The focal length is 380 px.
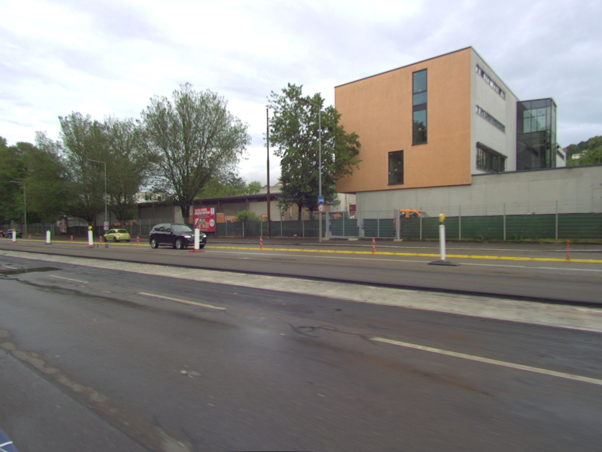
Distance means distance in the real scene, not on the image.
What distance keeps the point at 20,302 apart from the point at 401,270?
31.5ft

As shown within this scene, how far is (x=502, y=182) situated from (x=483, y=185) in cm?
125

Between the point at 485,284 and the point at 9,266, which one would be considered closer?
the point at 485,284

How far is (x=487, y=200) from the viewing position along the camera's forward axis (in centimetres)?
2891

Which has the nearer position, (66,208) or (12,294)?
(12,294)

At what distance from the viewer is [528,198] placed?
27316 millimetres

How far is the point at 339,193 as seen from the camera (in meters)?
36.7

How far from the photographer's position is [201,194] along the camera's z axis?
43.3 meters

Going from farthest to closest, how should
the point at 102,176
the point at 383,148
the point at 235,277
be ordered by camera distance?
the point at 102,176 → the point at 383,148 → the point at 235,277

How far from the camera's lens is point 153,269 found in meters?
14.4

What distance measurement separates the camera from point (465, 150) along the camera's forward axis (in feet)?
97.2

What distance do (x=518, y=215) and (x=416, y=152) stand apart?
29.1 feet

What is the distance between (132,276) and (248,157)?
119 feet

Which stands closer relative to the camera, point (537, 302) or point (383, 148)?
point (537, 302)

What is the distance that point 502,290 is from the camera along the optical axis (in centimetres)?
790

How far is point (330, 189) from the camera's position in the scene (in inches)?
1260

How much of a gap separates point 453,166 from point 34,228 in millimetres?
82108

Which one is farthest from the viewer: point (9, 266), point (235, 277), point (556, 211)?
point (556, 211)

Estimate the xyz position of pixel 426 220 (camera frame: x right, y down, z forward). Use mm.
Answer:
(8488, -365, 26343)

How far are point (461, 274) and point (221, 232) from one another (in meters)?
31.8

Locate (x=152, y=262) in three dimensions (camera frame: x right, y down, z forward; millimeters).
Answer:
(-6614, 1576, 16197)

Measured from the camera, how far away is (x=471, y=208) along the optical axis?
2956 cm

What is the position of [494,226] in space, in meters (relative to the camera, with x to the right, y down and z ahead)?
(11.75, 0.02, 23.87)
